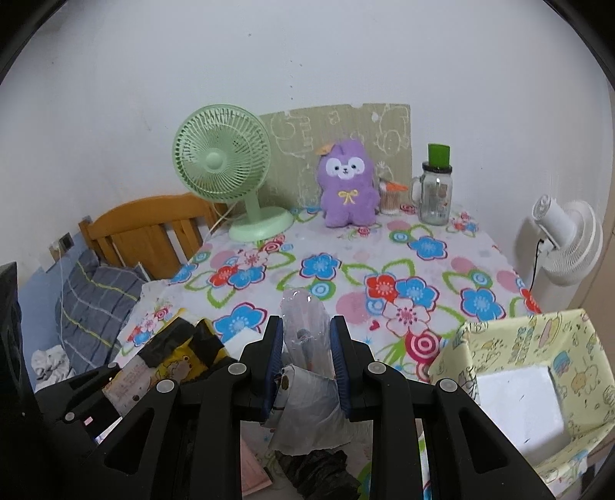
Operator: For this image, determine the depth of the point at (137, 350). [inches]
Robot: It's roughly 12 inches from the lens.
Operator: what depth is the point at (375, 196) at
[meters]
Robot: That's 0.52 meters.
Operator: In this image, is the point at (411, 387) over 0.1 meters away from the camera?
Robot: Nope.
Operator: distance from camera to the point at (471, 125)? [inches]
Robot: It's about 17 inches away.
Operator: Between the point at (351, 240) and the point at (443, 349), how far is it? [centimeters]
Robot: Close to 33 centimeters.
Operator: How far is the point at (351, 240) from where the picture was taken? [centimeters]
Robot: Somewhere near 48 centimeters.
